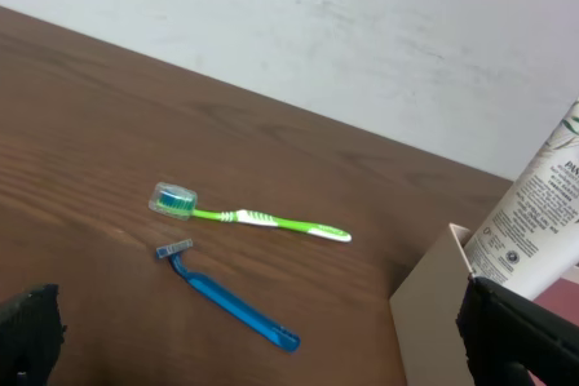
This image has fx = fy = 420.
<question>Along the approach direction, how far must the gripper still advance to reach the green toothbrush (inches)?</question>
<answer>8.6 in.</answer>
<question>the blue razor less than 4.9 in from the end effector fingertips
Answer yes or no.</question>
<answer>No.</answer>
<question>left or right of the gripper, the green toothbrush?</question>
<answer>Left.</answer>
